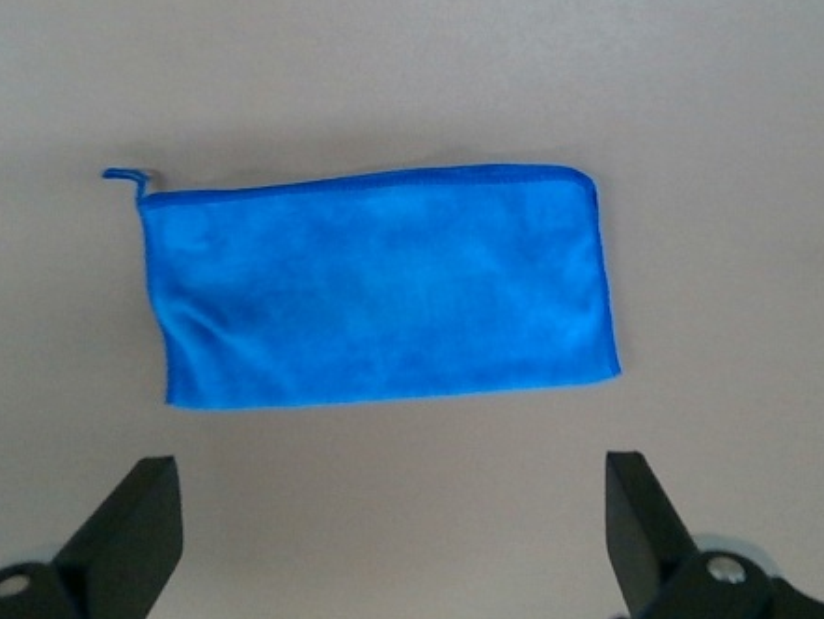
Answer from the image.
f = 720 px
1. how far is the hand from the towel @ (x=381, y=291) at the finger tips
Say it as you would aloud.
three hundred millimetres
